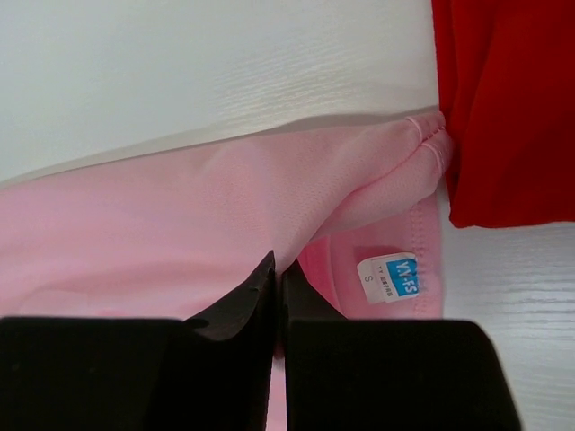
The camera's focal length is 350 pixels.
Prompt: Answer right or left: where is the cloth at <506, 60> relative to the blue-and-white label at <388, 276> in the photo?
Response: right

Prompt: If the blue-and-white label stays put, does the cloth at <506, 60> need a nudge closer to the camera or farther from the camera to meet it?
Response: farther

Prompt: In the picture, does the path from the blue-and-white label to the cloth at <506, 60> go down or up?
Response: up

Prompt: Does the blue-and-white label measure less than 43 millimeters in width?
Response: Yes

